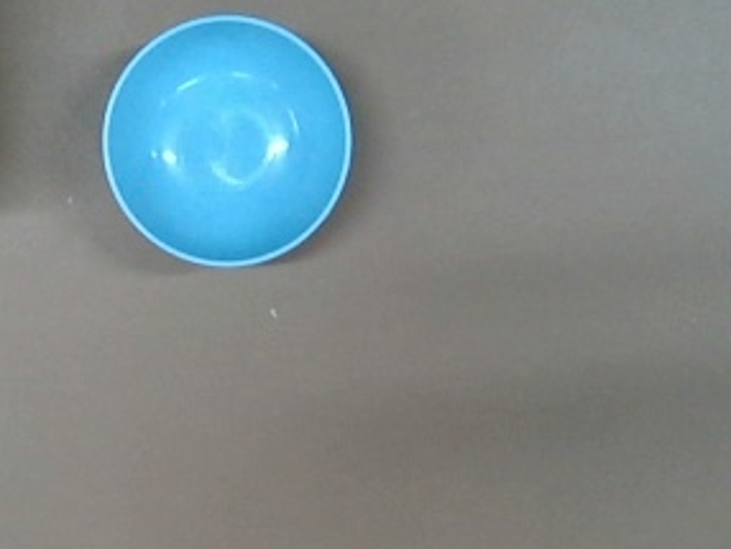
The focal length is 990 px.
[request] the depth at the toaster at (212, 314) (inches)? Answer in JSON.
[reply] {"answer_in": null}
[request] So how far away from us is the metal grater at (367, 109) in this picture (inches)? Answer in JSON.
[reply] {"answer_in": null}
